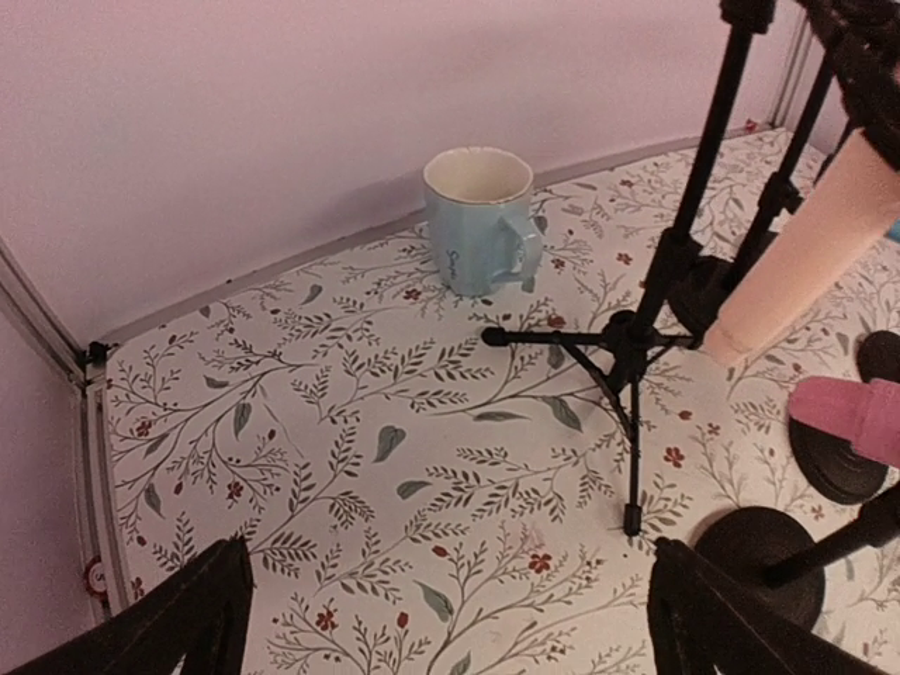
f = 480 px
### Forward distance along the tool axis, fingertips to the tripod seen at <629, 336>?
Close to 20.0 cm.

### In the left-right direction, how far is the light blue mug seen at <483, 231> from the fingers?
I'd say 2.6 cm right.

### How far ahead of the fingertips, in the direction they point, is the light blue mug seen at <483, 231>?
28.0 cm more.

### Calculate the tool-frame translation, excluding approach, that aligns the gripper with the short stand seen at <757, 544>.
Shift 21.2 cm right and 15.5 cm down.

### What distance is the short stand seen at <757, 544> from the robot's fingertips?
Roughly 28.4 cm.

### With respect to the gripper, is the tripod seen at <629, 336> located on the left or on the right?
Right!

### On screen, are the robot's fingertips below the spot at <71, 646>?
No.

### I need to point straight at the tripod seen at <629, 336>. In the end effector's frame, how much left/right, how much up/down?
It's 11.6 cm right and 4.2 cm down in the gripper's frame.

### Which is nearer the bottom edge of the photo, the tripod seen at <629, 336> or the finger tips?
The finger tips are nearer the bottom of the photo than the tripod seen at <629, 336>.

